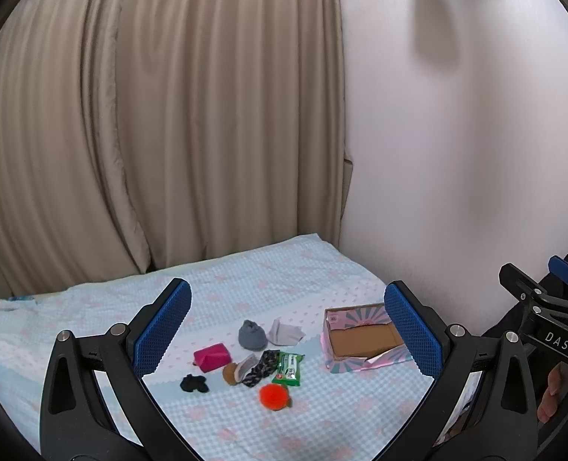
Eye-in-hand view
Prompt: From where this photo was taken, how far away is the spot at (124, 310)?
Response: 28.8 in

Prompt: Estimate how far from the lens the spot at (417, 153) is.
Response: 29.1 in

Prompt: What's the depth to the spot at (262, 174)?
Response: 40.0 in

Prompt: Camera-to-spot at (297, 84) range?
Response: 35.0 in

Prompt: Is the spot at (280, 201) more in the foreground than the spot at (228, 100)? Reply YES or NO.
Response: NO

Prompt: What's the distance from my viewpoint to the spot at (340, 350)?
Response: 24.3 in

